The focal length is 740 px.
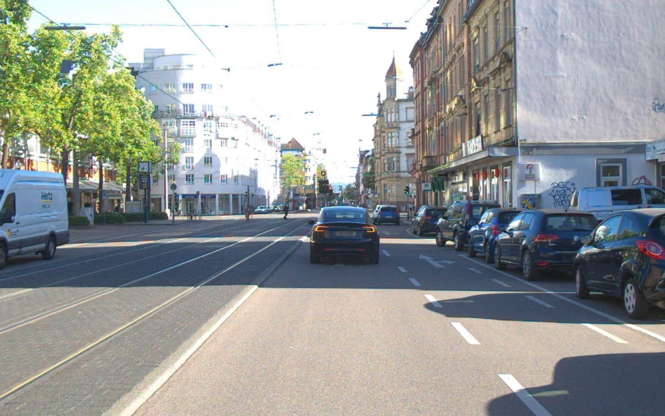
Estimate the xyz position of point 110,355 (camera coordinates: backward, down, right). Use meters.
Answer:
(-7.92, 1.49, -2.34)

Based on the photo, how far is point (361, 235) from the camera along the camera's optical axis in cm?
1852

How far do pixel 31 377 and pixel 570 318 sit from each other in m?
7.24

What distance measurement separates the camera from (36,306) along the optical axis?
1174 centimetres

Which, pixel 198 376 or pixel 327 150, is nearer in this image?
pixel 198 376

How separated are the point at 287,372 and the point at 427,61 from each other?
63681mm

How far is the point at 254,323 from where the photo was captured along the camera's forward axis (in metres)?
10.1

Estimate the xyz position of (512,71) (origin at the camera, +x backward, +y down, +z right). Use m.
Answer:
(-35.44, -6.31, 8.75)

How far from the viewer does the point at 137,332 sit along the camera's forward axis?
9.47m

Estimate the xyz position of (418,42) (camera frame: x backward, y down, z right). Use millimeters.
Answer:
(-72999, -15703, 8572)

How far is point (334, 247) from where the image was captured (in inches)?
722

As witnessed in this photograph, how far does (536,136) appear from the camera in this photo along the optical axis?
34382 mm

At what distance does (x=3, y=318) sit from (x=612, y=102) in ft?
99.6

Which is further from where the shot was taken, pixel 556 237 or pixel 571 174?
pixel 571 174

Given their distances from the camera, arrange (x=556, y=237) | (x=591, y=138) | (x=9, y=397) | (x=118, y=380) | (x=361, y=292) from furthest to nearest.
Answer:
(x=591, y=138) → (x=556, y=237) → (x=361, y=292) → (x=118, y=380) → (x=9, y=397)

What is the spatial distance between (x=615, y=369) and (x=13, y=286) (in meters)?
11.8

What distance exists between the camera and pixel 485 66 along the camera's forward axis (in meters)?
41.7

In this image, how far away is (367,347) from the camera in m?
8.52

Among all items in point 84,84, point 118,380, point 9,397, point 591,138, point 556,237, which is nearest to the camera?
point 9,397

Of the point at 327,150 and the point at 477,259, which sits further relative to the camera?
the point at 327,150

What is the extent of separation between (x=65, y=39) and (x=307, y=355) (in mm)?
44156

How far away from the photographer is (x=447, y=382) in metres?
6.91

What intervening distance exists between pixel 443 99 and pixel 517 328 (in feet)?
165
